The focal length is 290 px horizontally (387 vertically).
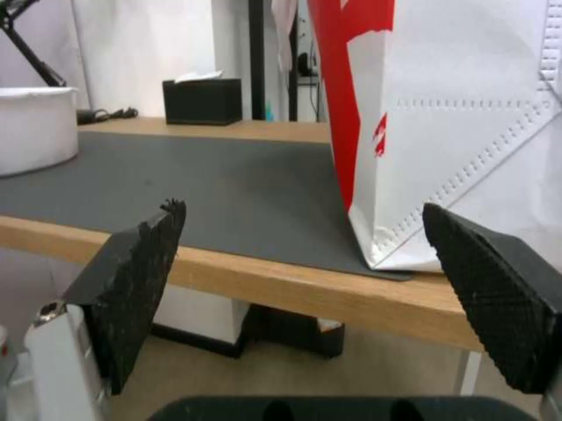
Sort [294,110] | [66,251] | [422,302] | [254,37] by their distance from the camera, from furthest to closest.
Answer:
[294,110] > [254,37] > [66,251] > [422,302]

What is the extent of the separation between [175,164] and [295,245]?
1.030ft

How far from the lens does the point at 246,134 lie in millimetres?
703

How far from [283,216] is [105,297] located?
0.902 feet

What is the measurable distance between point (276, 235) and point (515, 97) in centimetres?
22.0

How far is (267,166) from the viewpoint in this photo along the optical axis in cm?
49.3

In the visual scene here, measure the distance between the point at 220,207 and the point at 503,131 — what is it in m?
0.293

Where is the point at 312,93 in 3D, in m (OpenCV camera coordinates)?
(0.216, -0.601, 1.939)

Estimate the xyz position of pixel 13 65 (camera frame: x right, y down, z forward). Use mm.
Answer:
(-994, -405, 1050)

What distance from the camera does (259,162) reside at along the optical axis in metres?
0.519

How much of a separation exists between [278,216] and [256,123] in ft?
1.872

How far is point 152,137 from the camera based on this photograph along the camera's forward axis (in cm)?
69.4

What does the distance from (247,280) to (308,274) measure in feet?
0.189

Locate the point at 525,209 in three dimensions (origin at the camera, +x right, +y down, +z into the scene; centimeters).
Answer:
(18.6, -0.1, 21.3)

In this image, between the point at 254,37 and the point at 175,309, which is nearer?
the point at 254,37

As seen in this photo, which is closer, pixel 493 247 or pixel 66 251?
pixel 493 247

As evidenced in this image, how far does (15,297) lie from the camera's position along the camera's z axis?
109.5cm

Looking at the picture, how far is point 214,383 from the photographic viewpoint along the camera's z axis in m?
1.131

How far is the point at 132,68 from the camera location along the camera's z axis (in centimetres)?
98.7

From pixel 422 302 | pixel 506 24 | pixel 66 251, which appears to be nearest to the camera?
pixel 506 24

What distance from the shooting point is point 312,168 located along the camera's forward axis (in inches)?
18.88

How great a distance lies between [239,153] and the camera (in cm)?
56.2
